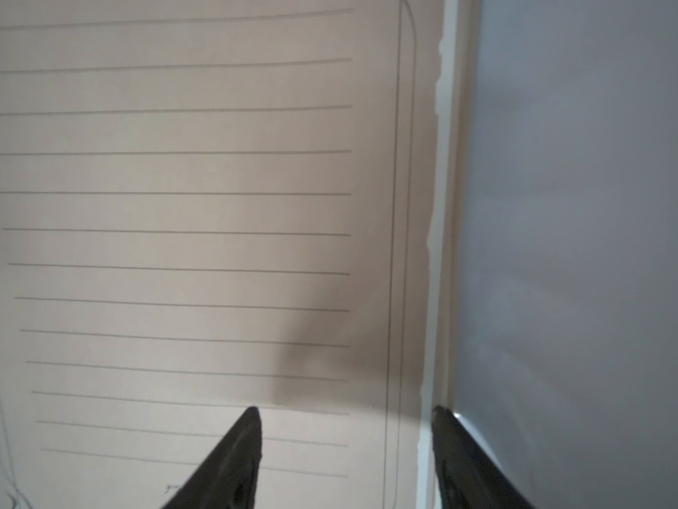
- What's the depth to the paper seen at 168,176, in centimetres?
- 9.3 centimetres
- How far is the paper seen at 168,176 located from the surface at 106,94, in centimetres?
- 3.0 centimetres
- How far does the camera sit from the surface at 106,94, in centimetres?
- 9.1 centimetres
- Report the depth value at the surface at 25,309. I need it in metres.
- 0.107 metres
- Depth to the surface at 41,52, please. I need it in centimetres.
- 9.1 centimetres
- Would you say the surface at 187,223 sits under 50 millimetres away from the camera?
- No
